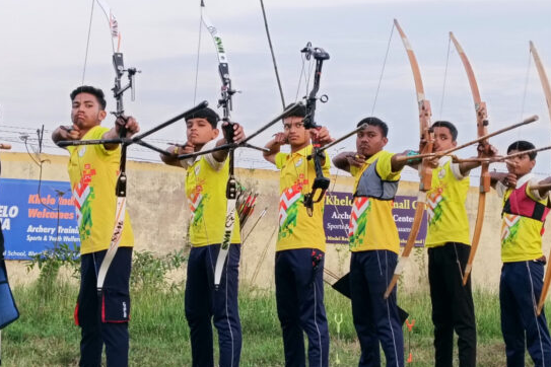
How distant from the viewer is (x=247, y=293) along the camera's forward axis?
454 inches

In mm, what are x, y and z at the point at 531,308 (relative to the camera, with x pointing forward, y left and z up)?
(6966, -1940, -951)

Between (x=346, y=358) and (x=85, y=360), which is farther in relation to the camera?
(x=346, y=358)

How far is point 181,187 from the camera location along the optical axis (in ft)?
44.9

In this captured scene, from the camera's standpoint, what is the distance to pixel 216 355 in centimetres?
819

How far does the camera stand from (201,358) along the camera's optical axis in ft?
20.8

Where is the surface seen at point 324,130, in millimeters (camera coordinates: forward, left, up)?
(6333, -336, 367)

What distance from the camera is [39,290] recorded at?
1008 cm

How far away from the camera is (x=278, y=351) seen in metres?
8.56

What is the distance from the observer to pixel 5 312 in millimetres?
4913

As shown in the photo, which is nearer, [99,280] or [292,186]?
[99,280]

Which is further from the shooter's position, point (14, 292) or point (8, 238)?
point (8, 238)

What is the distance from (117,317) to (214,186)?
121 centimetres

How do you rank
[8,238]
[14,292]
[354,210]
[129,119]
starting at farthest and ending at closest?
[8,238]
[14,292]
[354,210]
[129,119]

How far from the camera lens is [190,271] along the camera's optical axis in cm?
625

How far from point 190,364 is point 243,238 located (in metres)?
6.18

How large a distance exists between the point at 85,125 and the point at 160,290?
16.6 feet

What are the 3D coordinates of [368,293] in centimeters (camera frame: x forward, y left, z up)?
(662, -67, -79)

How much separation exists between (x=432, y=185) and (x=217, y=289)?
6.89ft

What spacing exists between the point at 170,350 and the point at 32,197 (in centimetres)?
511

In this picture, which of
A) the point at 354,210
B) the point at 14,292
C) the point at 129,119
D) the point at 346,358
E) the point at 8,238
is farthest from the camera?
the point at 8,238

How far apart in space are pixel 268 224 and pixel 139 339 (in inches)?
227

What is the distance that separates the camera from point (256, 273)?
13966 millimetres
